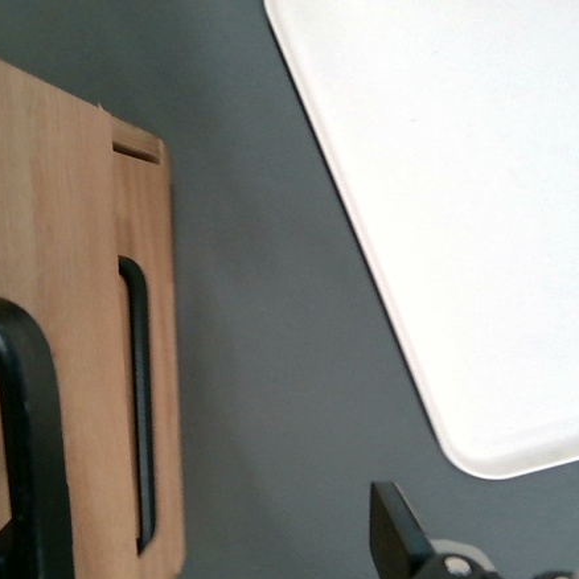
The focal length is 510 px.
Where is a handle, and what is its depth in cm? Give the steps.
Pixel: (132, 276)
Edges: (132, 260), (150, 539)
Apparent span = sqrt((150 - 132)^2 + (539 - 260)^2) = 280 px
True span ≈ 15.7 cm
Distance = focal length * true span / apparent span = 510 * 15.7 / 280 = 28.6 cm
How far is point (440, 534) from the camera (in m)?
0.38
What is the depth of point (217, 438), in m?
0.41
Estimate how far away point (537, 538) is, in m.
0.36
